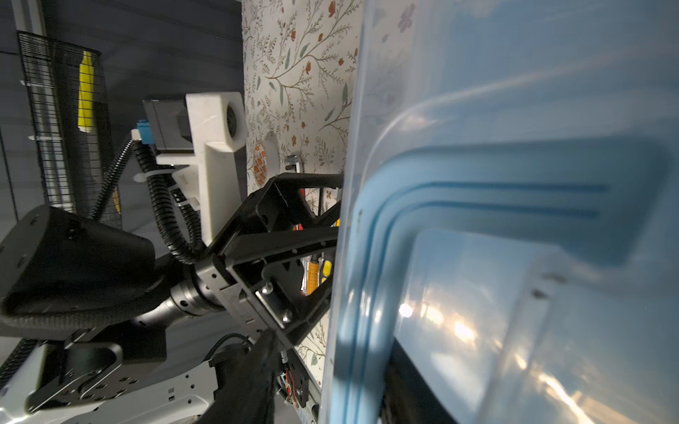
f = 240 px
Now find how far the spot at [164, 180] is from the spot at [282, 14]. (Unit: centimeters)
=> Roughly 37.5 centimeters in a straight line.
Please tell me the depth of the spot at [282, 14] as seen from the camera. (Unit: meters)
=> That's 0.397 meters.
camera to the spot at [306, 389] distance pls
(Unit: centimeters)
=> That's 43.5 centimeters.
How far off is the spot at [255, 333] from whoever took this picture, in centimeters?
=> The spot at [255, 333] sits about 14.6 centimeters away.
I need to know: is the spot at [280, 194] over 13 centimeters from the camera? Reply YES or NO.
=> YES.
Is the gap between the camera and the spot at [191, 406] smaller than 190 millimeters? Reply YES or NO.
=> NO.
